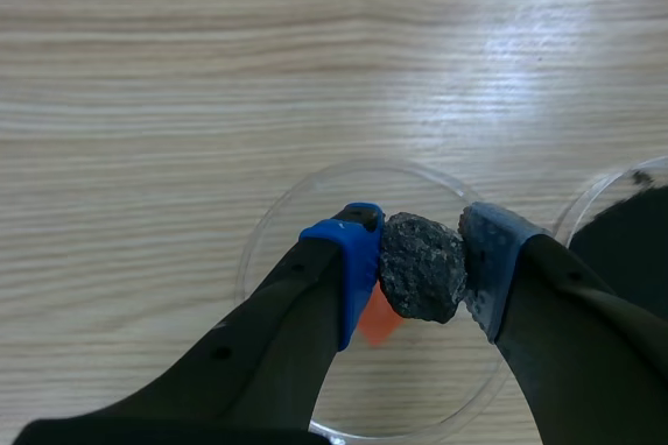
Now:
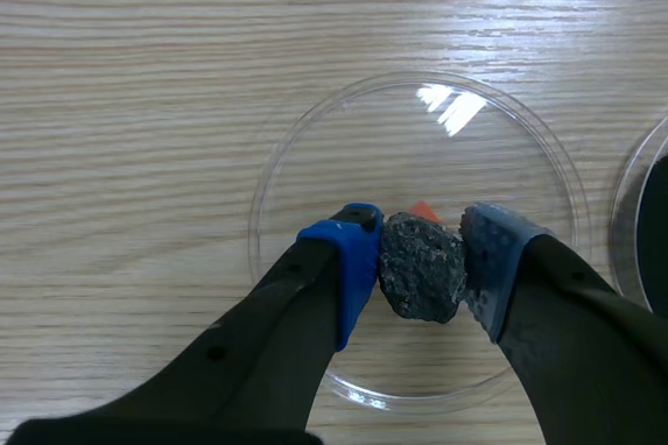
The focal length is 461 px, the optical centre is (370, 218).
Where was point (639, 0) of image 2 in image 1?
[560, 96]
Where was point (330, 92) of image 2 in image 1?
[305, 174]
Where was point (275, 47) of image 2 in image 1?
[259, 137]
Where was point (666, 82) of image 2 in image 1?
[585, 162]
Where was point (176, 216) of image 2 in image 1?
[172, 281]
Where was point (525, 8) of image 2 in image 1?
[467, 103]
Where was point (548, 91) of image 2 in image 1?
[488, 171]
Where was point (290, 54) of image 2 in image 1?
[271, 143]
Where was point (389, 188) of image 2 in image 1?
hidden
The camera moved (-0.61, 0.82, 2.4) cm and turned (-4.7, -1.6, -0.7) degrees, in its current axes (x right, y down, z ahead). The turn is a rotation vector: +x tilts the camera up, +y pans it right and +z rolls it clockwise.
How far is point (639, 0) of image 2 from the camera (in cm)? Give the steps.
Match in image 1: (560, 96)
Lens distortion: small
Without the rotation = (560, 96) rotated by (4.7, 1.6, 0.7) degrees = (582, 55)
Disparity in x = 582 − 639 = -57 px
Pixels from centre = 582 − 370 = 212 px
Depth = (focal length × move right − pixels from centre × move ahead) / disparity = (461 × (-0.61) − 212 × 2.4) / (-57) = (-281.21 − 508.8) / (-57) = -790.01 / (-57) = 13.9 cm
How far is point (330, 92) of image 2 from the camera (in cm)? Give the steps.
Match in image 1: (305, 174)
Lens distortion: small
Without the rotation = (305, 174) rotated by (4.7, 1.6, 0.7) degrees = (318, 135)
Disparity in y = 135 − 92 = 43 px
Pixels from centre = 135 − 218 = -83 px
Depth = (focal length × move down − pixels from centre × move ahead) / disparity = (461 × 0.82 − (-83) × 2.4) / 43 = (378.02 − (-199.2)) / 43 = 577.22 / 43 = 13.4 cm
